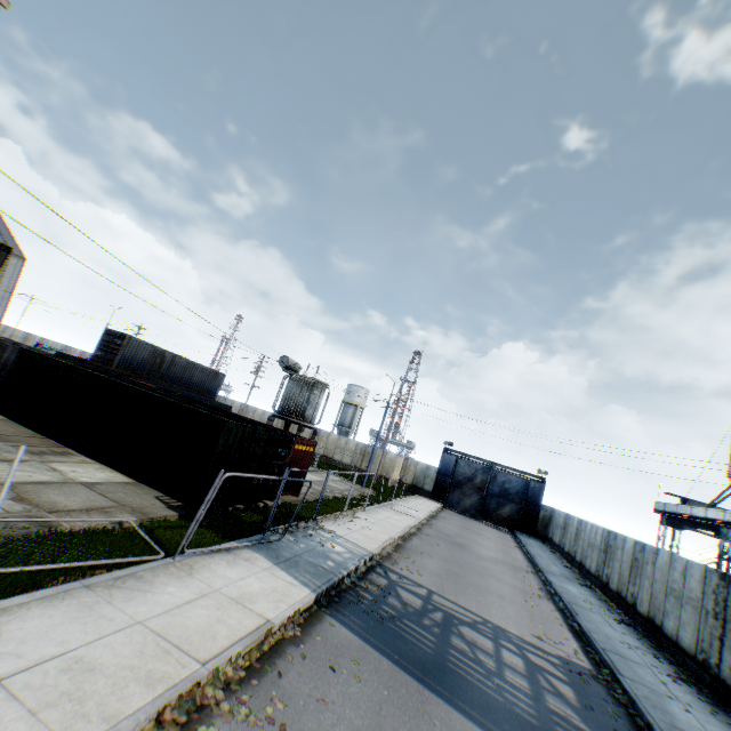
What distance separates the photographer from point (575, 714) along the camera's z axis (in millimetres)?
7695

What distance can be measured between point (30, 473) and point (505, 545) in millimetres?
28262

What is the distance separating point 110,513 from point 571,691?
12.2 metres

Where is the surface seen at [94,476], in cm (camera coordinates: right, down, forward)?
(-887, 364, 1195)

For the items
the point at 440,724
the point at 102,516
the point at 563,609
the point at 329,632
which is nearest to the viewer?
the point at 440,724

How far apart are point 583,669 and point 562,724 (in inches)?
148

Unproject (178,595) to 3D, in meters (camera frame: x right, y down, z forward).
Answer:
(-3.53, 4.35, 6.90)

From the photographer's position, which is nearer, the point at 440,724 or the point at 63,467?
the point at 440,724

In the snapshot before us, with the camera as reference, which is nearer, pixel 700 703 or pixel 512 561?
pixel 700 703

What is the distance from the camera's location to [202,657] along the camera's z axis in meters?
5.52

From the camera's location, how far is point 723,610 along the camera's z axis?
11031mm

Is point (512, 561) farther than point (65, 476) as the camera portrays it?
Yes

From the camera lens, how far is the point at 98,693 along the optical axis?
4367mm

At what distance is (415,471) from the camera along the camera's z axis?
42969mm

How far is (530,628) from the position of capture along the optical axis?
11828mm

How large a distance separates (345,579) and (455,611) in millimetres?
3572

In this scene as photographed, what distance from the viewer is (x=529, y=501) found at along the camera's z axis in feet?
127

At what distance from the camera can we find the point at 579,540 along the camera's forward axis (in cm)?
2622

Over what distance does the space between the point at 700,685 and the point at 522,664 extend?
265 inches

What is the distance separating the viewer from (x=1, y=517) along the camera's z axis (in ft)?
24.2

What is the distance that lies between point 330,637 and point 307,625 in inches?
21.6

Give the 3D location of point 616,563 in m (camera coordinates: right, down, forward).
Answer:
(13.22, 10.45, 19.27)

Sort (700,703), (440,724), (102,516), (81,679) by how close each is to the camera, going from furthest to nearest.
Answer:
(700,703) → (102,516) → (440,724) → (81,679)
